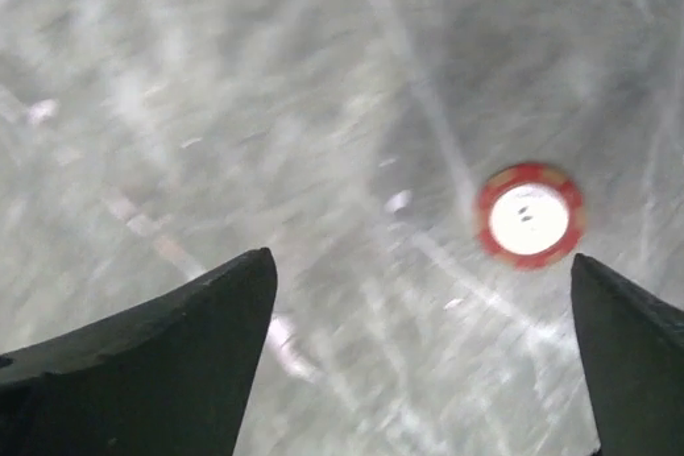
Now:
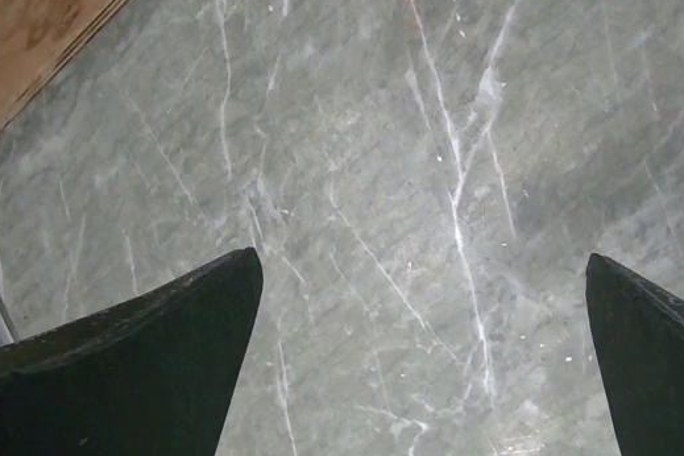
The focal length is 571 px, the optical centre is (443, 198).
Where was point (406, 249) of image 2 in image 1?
out of view
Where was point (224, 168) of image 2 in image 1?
out of view
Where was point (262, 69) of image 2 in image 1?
out of view
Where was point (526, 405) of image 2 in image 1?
out of view
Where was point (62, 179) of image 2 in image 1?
out of view
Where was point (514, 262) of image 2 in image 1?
hidden
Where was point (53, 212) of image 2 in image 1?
out of view
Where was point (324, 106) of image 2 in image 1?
out of view
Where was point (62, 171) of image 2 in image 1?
out of view
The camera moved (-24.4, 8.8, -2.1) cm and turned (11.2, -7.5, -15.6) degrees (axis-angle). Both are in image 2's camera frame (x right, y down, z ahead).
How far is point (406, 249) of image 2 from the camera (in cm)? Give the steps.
Match in image 1: out of view, so can't triangulate
Depth ≈ 32.1 cm
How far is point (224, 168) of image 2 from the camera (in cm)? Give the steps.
Match in image 1: out of view, so can't triangulate
Depth ≈ 35.3 cm
